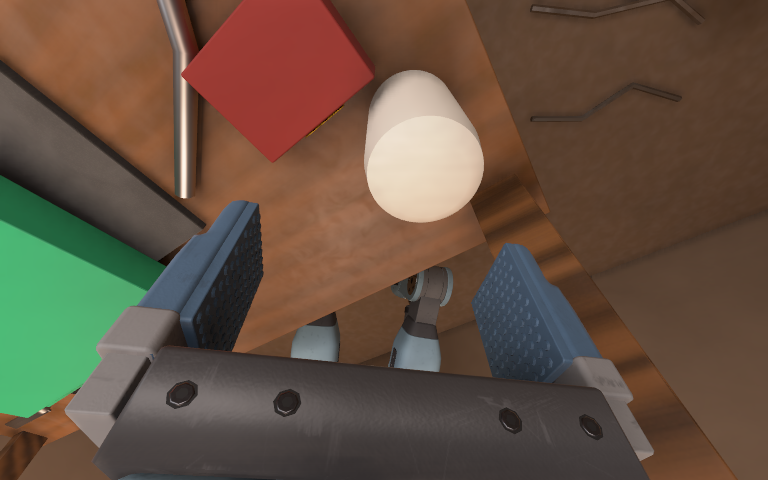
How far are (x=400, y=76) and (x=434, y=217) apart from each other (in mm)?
143

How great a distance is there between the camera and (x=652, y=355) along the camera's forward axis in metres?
1.28

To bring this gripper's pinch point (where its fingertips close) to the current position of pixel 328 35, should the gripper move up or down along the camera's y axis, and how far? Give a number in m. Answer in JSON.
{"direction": "up", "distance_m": 0.168}

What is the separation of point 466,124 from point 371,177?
7.4 cm

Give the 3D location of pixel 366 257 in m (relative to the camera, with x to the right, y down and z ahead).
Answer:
(-0.025, 0.025, 0.451)

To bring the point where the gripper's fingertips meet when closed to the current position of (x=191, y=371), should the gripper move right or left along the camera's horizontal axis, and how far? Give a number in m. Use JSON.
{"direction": "left", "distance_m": 0.033}

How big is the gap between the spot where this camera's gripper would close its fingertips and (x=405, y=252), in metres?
0.32

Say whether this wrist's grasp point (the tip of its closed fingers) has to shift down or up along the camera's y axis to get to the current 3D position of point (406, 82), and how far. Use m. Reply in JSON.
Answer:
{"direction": "up", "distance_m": 0.141}

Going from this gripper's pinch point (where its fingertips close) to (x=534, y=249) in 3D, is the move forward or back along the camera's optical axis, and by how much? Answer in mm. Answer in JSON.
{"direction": "forward", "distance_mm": 150}

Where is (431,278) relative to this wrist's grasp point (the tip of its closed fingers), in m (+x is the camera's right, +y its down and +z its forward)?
(0.150, 0.112, 0.843)

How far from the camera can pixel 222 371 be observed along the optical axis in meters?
0.06

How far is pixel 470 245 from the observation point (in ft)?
1.44

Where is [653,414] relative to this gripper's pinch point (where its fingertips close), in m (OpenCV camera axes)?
(0.146, 0.085, 0.036)

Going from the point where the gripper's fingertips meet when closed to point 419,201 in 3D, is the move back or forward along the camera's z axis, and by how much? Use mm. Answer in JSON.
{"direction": "forward", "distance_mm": 98}

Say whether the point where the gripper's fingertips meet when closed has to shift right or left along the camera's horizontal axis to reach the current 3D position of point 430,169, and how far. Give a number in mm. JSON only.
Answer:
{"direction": "right", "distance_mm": 34}

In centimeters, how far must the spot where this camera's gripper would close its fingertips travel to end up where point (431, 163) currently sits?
10.5

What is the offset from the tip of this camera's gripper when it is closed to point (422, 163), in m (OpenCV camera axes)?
(0.028, -0.059, 0.080)

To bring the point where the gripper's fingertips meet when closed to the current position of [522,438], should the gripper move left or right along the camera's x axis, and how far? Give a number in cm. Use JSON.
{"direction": "right", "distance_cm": 2.8}

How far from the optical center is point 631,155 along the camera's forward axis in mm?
1230

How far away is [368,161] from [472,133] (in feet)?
0.24
